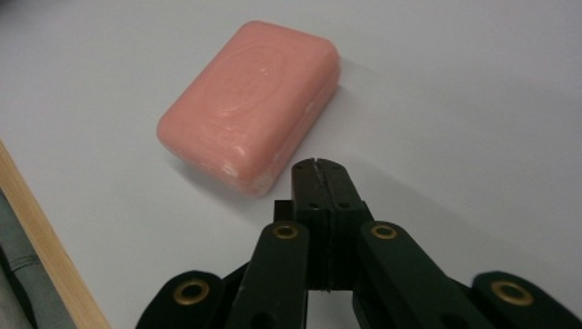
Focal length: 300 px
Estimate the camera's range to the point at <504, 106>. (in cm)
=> 12.8 centimeters.
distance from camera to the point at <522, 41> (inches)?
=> 5.6 inches.
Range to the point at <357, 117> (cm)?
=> 13.9 centimeters.
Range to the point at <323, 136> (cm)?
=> 13.8 centimeters.
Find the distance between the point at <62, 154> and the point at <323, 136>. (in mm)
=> 146 millimeters.
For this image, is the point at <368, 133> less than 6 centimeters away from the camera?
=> Nope.
